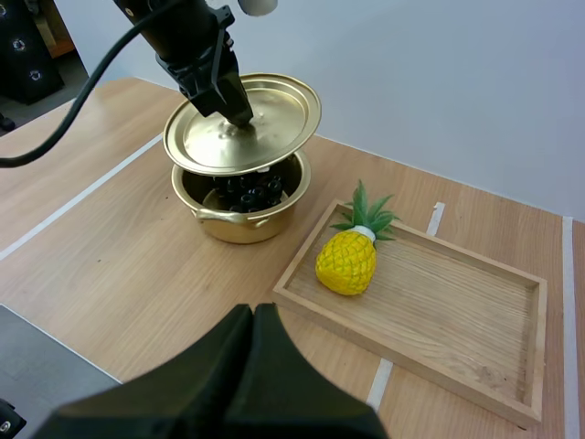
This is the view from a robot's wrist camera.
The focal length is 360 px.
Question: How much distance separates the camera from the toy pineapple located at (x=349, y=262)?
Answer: 34.9 centimetres

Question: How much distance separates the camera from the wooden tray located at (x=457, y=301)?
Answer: 38.7 centimetres

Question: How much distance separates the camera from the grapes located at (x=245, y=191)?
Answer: 44.6 centimetres

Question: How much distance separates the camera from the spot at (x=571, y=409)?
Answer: 32.4 centimetres

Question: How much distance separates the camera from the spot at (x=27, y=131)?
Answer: 58.5 centimetres

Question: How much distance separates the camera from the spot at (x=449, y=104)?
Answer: 46.5 centimetres

